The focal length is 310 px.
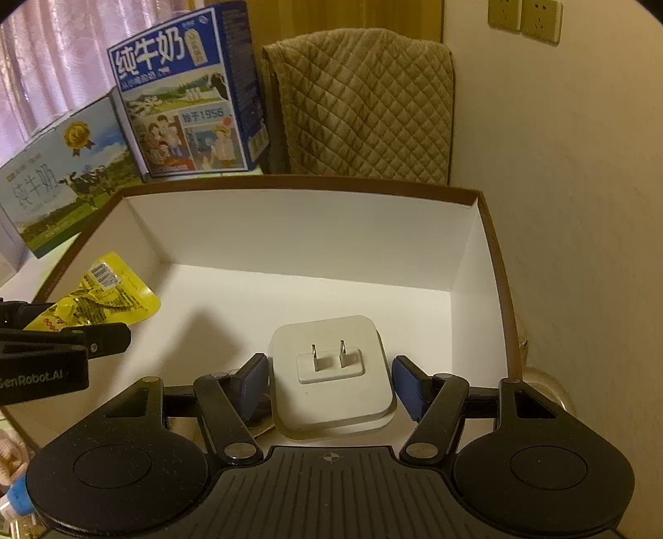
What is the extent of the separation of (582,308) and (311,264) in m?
0.54

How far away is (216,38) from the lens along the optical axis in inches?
11.49

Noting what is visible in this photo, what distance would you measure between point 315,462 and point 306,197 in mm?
209

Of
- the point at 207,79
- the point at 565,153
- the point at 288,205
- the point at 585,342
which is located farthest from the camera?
the point at 585,342

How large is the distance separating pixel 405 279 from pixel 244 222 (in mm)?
158

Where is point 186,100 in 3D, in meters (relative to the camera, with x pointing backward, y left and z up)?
(-0.371, 0.217, 0.281)

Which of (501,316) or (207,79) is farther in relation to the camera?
(207,79)

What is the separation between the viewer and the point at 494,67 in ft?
1.45

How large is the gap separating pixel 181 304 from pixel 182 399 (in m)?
0.25

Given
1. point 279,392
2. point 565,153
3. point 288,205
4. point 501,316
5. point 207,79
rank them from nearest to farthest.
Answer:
point 279,392
point 501,316
point 288,205
point 207,79
point 565,153

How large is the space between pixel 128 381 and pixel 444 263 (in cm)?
32.2

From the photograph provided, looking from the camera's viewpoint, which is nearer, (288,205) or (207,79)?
(288,205)

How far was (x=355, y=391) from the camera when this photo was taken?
0.12 metres

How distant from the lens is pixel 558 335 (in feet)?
1.75

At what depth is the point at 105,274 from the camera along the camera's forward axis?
18.6 cm

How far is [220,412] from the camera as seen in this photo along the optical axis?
0.07 m

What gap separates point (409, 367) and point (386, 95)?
60.4 cm

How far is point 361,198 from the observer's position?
0.739 ft

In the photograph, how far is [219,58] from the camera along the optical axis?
317 mm

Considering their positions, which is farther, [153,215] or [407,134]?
[407,134]

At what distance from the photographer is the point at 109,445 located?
0.159 ft

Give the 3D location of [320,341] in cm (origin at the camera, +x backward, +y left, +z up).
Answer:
(-14.1, 0.5, -2.5)

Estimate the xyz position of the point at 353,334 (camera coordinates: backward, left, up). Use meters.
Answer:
(-0.143, -0.011, -0.022)
